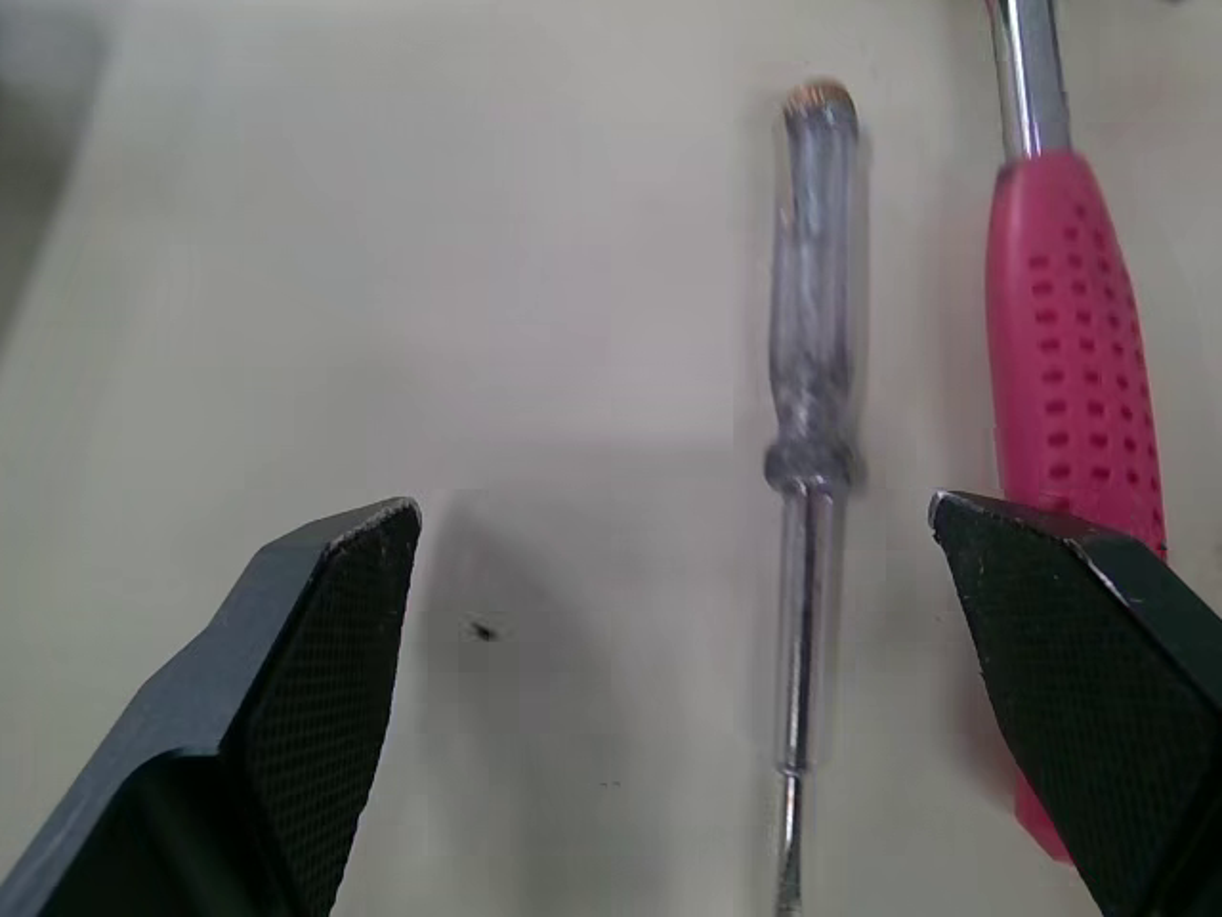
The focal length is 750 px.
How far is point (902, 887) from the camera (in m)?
0.090
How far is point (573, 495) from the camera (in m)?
0.106
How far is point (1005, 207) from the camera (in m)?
0.109
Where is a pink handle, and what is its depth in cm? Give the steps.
Pixel: (1070, 383)
Edge pixels: (992, 367), (1142, 351)
Span in the image = √((1142 − 992)² + (367 − 351)²) = 151 px
True span ≈ 2.0 cm
Depth = focal length × true span / span in the image = 750 × 2.0 / 151 = 9.9 cm
